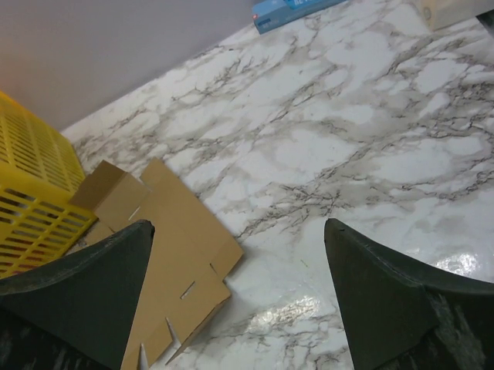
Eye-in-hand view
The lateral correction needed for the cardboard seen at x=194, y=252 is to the left.
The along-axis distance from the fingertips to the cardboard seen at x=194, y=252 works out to 11.9 cm.
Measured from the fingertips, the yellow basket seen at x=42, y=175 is 41.6 cm away.
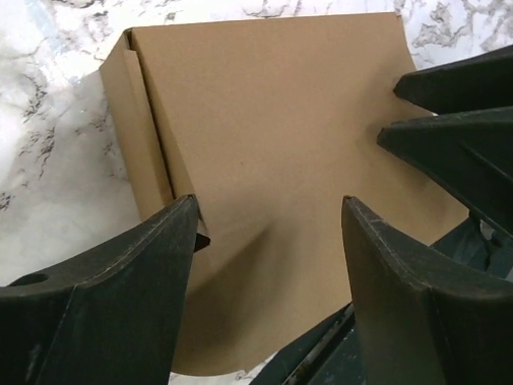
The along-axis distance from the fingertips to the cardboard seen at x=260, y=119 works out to 4.5 cm.
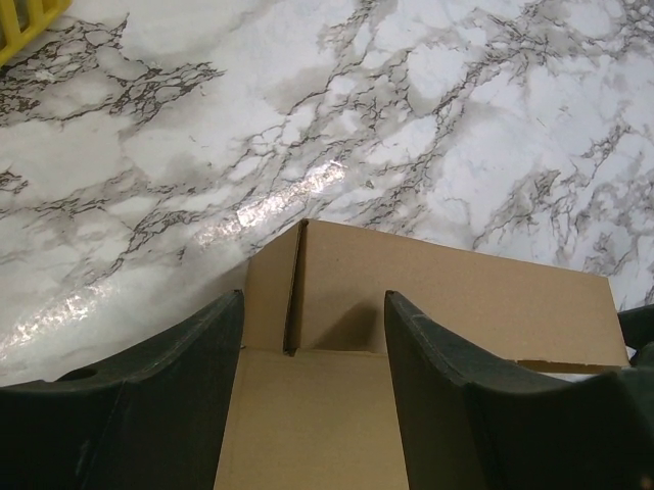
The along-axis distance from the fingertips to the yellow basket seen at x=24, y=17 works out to 11.2 cm.
